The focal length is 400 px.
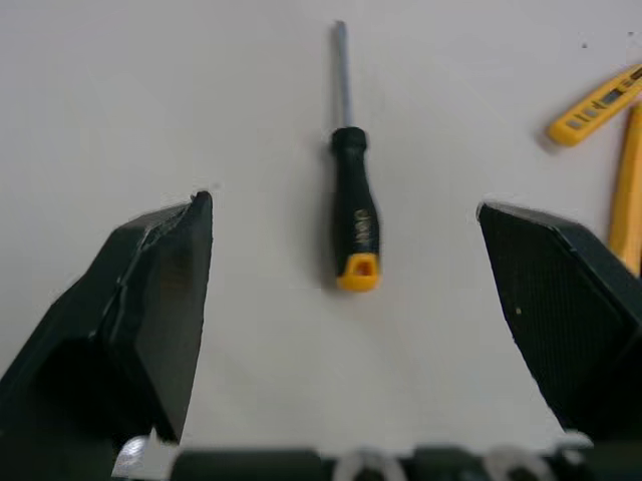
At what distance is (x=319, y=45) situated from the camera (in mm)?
238

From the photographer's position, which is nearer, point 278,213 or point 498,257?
point 498,257

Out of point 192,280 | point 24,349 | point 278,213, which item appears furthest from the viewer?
point 278,213

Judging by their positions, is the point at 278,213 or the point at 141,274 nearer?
the point at 141,274

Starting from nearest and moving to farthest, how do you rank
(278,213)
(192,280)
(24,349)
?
1. (24,349)
2. (192,280)
3. (278,213)

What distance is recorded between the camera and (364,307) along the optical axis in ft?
0.615

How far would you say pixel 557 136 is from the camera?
231 millimetres

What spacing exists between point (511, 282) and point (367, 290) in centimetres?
10.1

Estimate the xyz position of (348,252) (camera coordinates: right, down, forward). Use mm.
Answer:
(13, 6, 187)

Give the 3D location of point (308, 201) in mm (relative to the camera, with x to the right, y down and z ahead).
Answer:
(-7, -20, 207)

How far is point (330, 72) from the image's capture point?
0.761 feet

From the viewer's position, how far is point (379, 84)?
0.231 m

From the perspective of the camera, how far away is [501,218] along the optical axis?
89 mm

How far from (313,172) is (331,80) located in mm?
61

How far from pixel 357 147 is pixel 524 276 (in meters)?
0.144

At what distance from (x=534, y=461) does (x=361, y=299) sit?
0.136m

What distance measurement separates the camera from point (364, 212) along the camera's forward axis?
192 millimetres

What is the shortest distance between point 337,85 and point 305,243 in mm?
98

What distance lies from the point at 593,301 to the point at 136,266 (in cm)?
7.1

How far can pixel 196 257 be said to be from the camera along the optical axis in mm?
83

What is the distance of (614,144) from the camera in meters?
0.235

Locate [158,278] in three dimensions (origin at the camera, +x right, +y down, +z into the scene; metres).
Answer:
(-0.026, 0.006, 0.063)

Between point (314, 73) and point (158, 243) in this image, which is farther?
point (314, 73)
